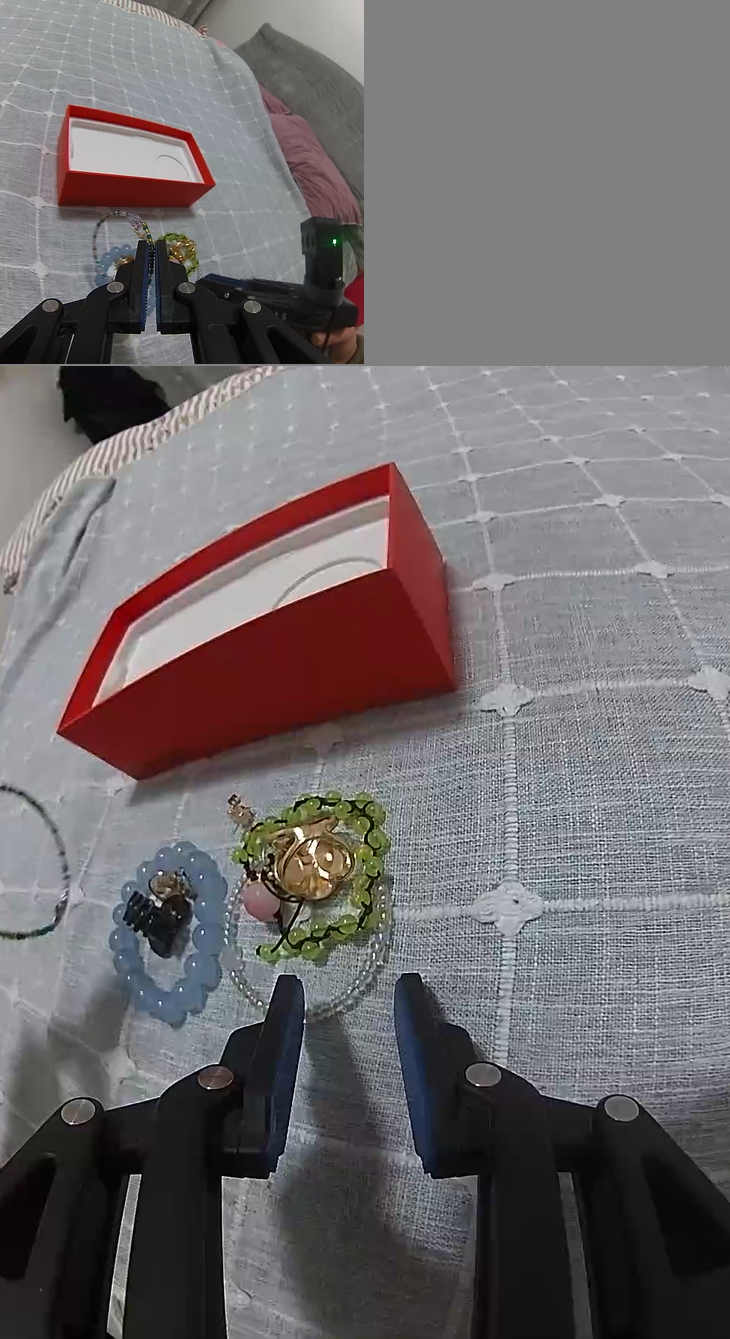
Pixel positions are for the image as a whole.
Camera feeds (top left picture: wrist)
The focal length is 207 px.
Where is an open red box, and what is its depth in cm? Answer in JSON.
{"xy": [126, 193], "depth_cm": 21.6}
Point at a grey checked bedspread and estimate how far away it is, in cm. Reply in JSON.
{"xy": [0, 126], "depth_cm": 19.9}
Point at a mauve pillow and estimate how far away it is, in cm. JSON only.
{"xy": [312, 166], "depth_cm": 58.6}
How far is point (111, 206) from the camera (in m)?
0.23
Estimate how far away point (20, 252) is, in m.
0.15
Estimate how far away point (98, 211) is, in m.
0.22
